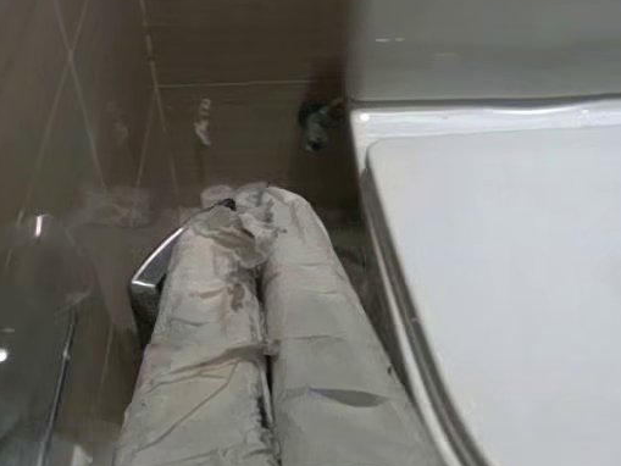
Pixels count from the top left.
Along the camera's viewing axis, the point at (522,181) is 0.808 meters out.
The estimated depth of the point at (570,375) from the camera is 0.656 meters.
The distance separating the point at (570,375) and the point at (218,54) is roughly 0.730 meters.
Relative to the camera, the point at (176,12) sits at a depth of 1.136 meters.
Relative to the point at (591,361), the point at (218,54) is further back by 0.519 meters.
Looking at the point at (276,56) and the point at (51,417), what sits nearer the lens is the point at (51,417).
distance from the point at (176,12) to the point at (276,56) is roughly 0.160 meters
